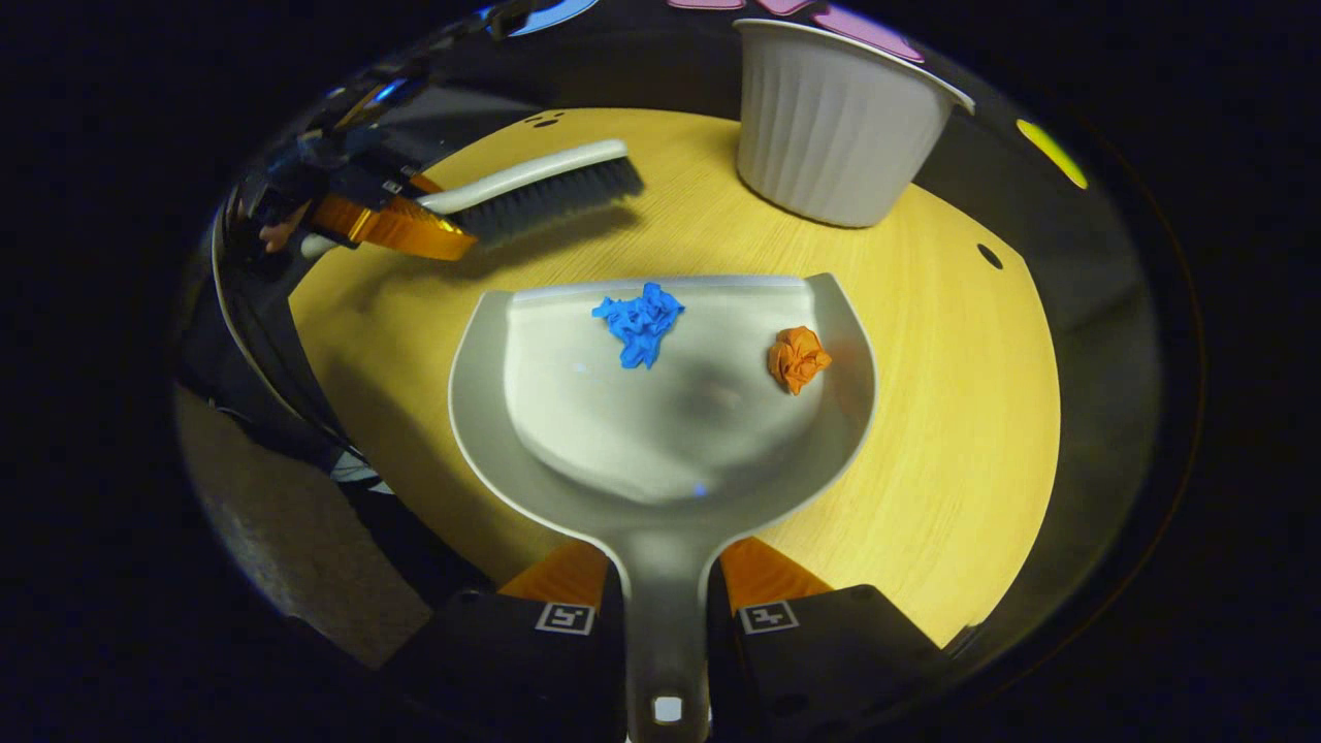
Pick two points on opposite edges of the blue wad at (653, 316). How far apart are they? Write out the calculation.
Actual size ≈ 4.0 cm
Opposite edges: (617, 338), (679, 302)
Size in pixels = √((679 − 617)² + (338 − 302)²) = 72 px
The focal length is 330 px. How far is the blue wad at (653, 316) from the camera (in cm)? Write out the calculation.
Depth = focal length × actual size ÷ size in pixels = 330 × 4.0 ÷ 72 = 18.3 cm
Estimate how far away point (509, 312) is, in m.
0.19
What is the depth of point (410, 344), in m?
0.23
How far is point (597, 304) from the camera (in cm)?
18.6
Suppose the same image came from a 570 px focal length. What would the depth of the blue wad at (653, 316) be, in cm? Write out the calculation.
Depth = focal length × actual size ÷ size in pixels = 570 × 4.0 ÷ 72 = 31.7 cm
